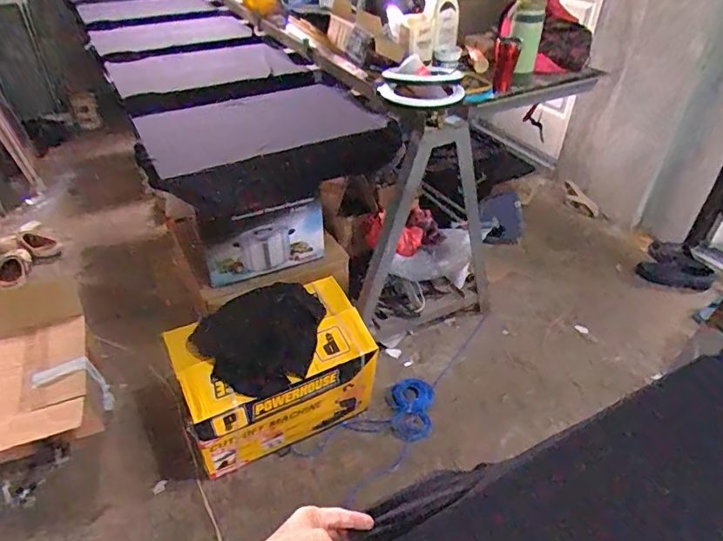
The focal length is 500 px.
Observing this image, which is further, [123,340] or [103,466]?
[123,340]

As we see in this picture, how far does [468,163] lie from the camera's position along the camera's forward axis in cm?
186.3

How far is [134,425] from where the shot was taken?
5.478 ft

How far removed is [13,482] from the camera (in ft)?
4.780

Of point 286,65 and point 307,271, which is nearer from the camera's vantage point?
point 307,271

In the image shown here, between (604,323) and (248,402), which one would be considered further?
(604,323)

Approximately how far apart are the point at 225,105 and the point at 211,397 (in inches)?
42.33

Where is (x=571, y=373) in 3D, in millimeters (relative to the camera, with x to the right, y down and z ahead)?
(815, 400, 1935)

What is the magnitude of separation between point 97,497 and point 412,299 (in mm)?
1308

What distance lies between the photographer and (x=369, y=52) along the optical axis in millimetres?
1831

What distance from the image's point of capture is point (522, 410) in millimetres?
1814

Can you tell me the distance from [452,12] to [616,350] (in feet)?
5.060

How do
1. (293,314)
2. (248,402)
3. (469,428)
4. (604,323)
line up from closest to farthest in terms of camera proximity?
(248,402), (293,314), (469,428), (604,323)

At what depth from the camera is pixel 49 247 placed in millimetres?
2375

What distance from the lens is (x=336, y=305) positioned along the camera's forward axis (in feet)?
5.140

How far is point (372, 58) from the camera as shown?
1862mm

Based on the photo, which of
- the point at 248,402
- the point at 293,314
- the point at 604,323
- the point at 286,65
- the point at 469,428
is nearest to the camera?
the point at 248,402

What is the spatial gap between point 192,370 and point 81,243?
1440 mm

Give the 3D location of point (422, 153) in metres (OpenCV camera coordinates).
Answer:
(0.198, -0.378, 1.611)

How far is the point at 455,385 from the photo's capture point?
6.189 ft

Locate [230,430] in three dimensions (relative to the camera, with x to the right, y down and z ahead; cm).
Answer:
(-35.3, 43.1, 134.6)

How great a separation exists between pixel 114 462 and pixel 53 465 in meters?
0.170

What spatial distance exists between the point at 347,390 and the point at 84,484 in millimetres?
851
